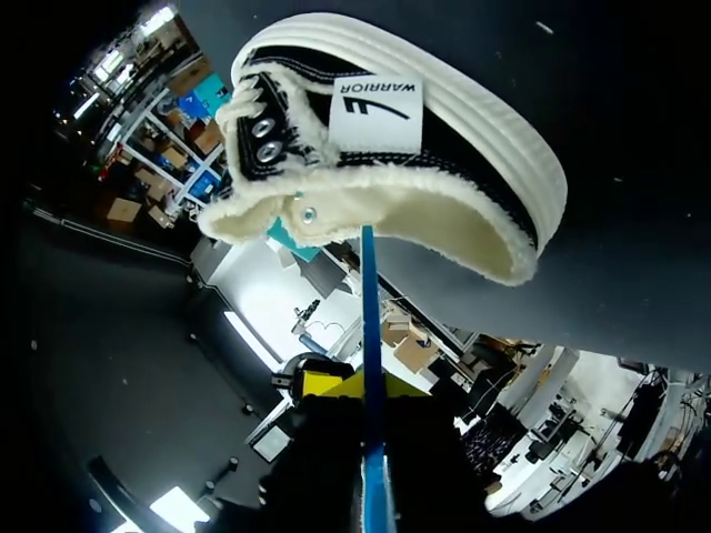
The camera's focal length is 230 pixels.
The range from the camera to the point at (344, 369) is 258mm.
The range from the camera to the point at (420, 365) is 1808mm.
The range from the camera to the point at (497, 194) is 70mm.
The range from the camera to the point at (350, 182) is 74mm.
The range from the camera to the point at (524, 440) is 2062mm.
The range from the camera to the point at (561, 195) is 74mm.
